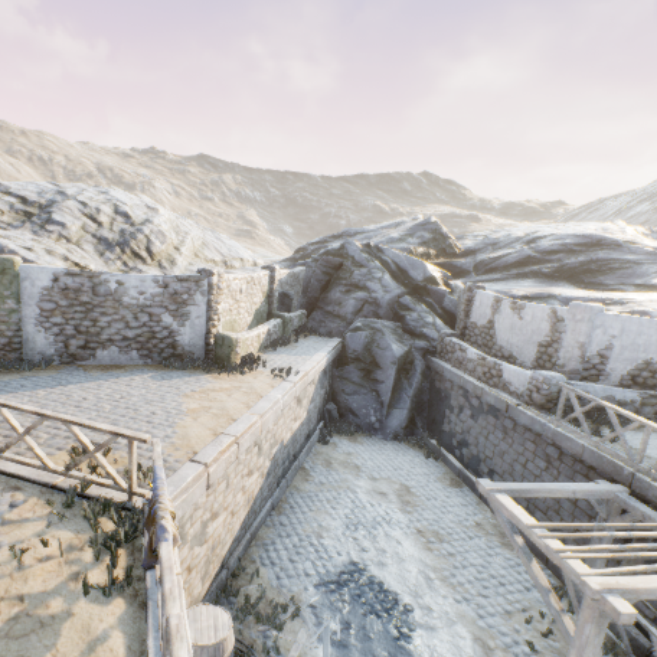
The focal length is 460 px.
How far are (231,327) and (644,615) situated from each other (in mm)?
13724

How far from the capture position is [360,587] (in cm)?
1043

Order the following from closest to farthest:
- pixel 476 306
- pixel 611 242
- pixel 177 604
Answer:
pixel 177 604 < pixel 476 306 < pixel 611 242

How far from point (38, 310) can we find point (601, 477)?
15805 mm

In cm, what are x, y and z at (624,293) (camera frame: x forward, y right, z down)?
(2422, 1408, -158)

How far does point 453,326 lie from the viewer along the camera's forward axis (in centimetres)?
2239

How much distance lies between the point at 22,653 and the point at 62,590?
88 cm

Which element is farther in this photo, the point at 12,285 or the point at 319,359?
the point at 319,359

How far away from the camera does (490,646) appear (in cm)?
934

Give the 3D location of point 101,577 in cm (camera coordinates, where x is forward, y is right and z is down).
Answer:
(530, -284, 311)

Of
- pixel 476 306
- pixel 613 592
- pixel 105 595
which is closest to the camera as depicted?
pixel 105 595

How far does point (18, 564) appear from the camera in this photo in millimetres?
5275

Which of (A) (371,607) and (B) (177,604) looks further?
(A) (371,607)

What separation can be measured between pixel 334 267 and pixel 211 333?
34.4 feet

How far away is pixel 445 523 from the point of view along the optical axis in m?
13.6

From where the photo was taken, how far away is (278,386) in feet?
44.0

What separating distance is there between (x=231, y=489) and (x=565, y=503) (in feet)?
28.4

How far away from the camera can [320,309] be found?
958 inches

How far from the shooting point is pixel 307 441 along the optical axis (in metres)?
17.2

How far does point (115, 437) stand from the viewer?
675cm

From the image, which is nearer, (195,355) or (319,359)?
(195,355)

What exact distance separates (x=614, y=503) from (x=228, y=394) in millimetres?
9302

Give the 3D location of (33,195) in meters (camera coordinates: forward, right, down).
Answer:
(21.63, -14.57, -6.54)
